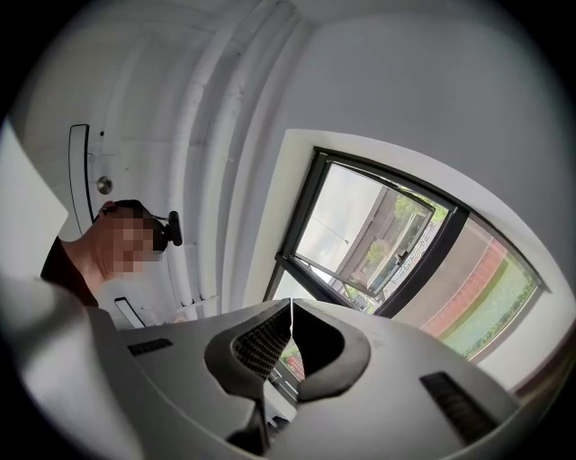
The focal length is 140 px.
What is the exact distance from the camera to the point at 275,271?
1214 millimetres

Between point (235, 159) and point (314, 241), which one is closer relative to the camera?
point (235, 159)

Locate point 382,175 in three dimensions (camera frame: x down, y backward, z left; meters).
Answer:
(-0.287, -0.580, -0.464)

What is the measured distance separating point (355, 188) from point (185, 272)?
1.357 m

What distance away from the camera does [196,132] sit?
53.6cm

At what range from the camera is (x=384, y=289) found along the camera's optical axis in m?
0.876

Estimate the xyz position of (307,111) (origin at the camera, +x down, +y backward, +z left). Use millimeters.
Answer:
(-584, -528, -80)

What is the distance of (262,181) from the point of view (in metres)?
0.786

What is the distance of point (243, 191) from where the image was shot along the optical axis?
0.875 meters

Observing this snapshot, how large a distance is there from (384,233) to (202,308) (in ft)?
5.758

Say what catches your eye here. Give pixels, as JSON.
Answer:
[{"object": "window", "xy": [378, 243]}]

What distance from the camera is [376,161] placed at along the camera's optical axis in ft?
1.839

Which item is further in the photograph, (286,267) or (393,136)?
(286,267)

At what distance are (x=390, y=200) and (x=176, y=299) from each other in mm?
1796

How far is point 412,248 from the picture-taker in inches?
29.06

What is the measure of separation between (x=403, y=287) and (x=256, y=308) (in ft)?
2.548

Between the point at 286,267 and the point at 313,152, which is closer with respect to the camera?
the point at 313,152

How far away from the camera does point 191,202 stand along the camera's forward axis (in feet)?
2.320
